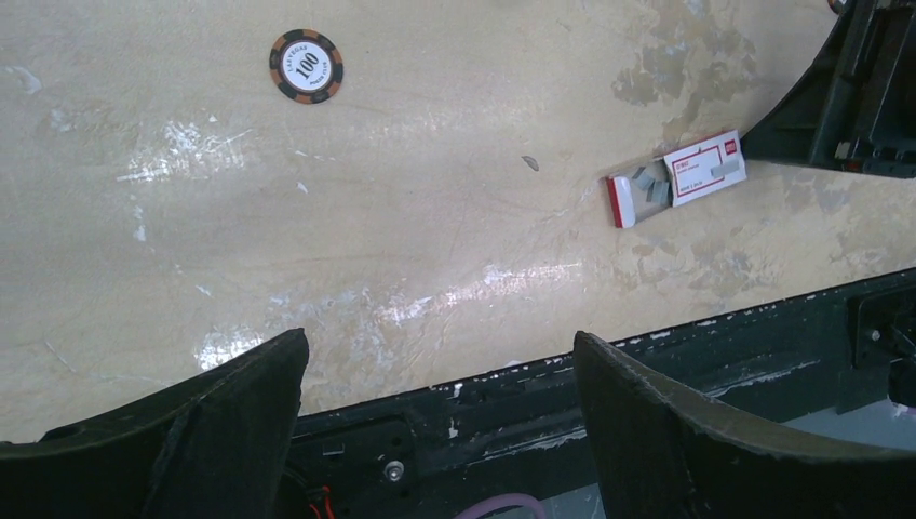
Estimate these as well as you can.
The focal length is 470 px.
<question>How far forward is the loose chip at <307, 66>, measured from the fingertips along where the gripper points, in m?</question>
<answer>The loose chip at <307, 66>: 0.177m.</answer>
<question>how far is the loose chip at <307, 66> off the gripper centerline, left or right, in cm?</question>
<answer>8.1cm to the left.</answer>
